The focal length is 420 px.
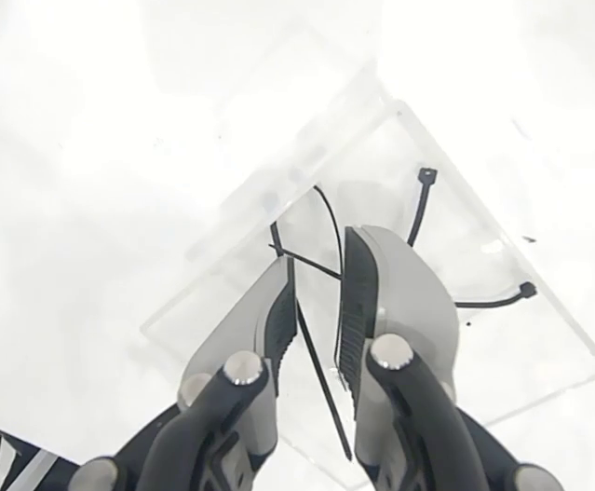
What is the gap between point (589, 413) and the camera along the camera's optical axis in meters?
0.168

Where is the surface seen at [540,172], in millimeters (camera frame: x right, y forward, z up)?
(76, 127, 23)

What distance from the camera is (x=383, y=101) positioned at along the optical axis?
124 mm

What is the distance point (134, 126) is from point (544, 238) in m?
0.141

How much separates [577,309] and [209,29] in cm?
15.6

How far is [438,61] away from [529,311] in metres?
0.095

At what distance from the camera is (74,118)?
13.9 cm

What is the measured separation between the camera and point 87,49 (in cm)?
12.9

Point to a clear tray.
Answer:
(522,354)

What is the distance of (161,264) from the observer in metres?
0.161

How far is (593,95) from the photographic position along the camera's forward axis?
115 mm

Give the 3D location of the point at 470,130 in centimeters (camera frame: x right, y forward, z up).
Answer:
(5.3, 12.4, 3.5)

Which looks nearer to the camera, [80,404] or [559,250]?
[559,250]

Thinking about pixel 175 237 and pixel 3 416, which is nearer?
pixel 175 237

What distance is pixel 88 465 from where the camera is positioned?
0.242 feet

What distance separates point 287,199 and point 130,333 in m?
0.093

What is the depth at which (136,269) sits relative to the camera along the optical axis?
16.4 cm

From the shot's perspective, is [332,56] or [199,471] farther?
[332,56]

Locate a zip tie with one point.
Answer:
(320, 374)
